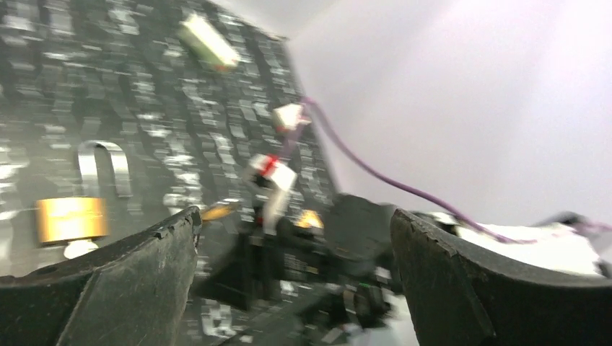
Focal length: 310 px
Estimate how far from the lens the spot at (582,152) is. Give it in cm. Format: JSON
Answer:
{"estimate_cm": 62.6}
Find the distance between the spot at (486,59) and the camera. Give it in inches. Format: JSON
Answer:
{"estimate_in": 28.4}
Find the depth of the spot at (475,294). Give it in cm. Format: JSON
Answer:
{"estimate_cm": 7.8}
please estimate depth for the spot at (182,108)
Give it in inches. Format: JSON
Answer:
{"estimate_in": 21.1}
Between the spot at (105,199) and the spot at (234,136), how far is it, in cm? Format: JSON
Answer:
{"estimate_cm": 28.4}
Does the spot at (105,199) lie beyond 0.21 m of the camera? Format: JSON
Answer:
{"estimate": true}
